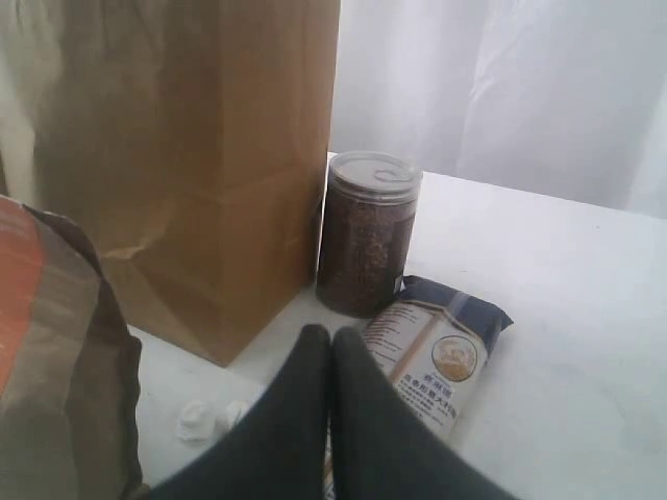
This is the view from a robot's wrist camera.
Q1. please estimate depth for pixel (x=316, y=183)
No need to be exact.
A1. roughly 0.42 m

Q2. please estimate depth for pixel (x=106, y=461)
No need to be exact.
A2. roughly 0.23 m

Q3. please estimate depth for the dark tin located at (x=367, y=234)
No need to be exact.
A3. roughly 0.39 m

Q4. please estimate depth for pixel (x=516, y=172)
No need to be exact.
A4. roughly 0.76 m

Q5. please estimate depth for pixel (x=623, y=52)
No need to be exact.
A5. roughly 0.65 m

Q6. please estimate depth for pixel (x=626, y=435)
No need to be exact.
A6. roughly 0.34 m

